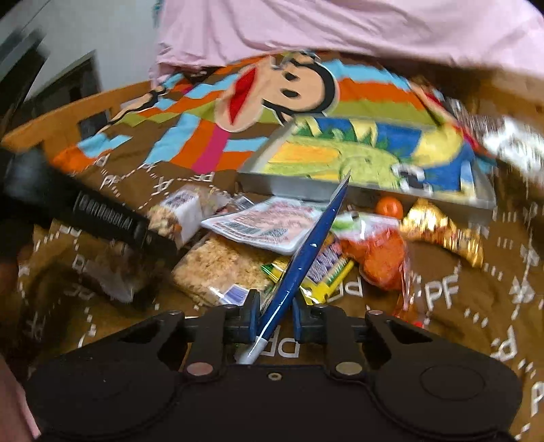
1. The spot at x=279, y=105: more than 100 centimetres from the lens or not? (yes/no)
No
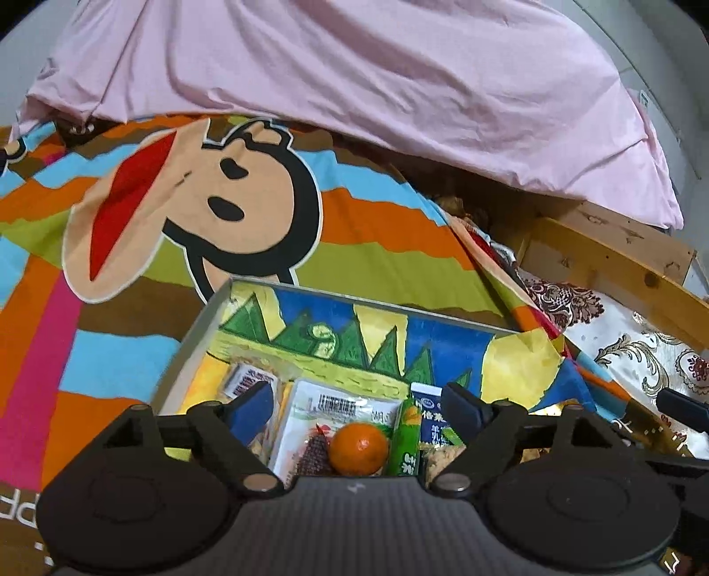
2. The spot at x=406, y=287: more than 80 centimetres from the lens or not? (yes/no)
No
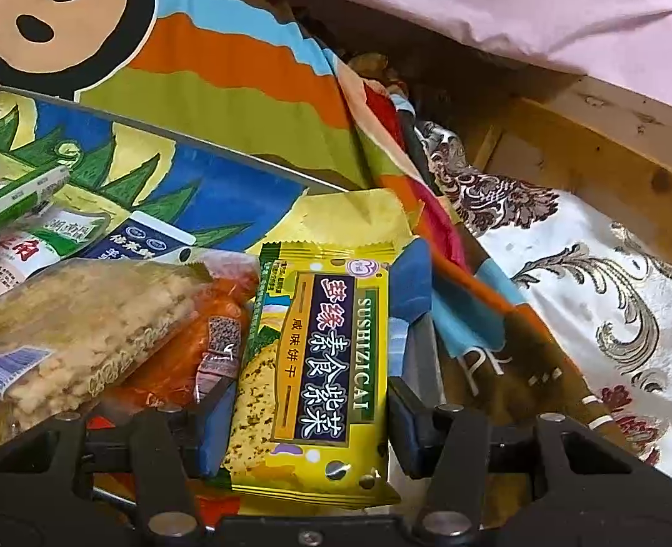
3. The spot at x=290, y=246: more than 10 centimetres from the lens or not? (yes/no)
Yes
